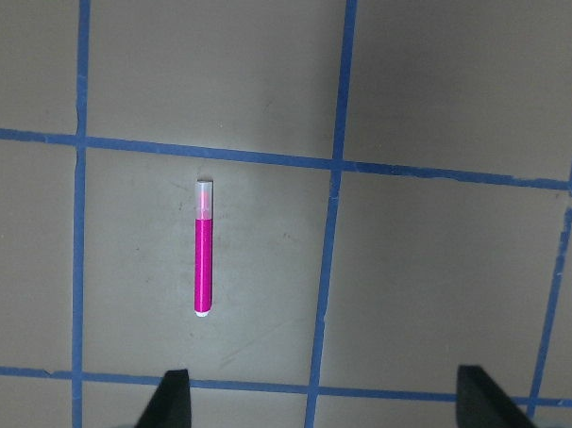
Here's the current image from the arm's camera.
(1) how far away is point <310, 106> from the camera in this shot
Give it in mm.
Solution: The camera is 397mm from point <310, 106>.
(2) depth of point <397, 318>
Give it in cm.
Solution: The camera is 43.9cm from point <397, 318>.
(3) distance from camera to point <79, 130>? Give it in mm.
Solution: It's about 390mm away.
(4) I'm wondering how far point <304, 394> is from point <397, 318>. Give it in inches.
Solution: Best guess: 4.9in.
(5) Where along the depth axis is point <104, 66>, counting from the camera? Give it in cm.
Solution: It's roughly 38.2cm from the lens.
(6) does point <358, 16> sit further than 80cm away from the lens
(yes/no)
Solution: no
